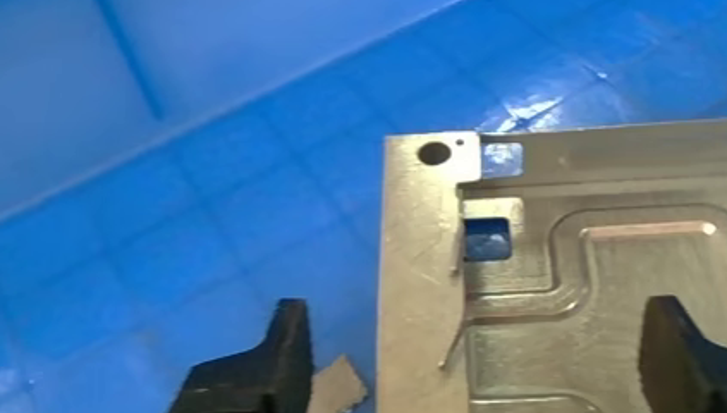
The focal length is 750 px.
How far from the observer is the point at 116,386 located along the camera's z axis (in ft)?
0.801

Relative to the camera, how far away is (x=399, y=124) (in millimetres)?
307

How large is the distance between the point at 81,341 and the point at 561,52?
0.219m

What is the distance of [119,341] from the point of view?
10.12 inches

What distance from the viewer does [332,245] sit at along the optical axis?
10.58 inches

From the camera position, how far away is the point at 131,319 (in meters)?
0.263

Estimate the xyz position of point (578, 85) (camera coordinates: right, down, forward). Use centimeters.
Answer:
(8.7, -4.9, 30.3)

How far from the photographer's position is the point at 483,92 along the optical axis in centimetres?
31.0

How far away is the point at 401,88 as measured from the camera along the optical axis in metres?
0.321

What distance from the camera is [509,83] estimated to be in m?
0.310

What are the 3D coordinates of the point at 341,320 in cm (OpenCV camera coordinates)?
(-0.7, 3.8, 24.5)

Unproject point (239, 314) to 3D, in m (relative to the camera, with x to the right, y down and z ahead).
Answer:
(-0.041, 0.037, 0.255)

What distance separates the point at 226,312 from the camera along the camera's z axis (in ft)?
0.842
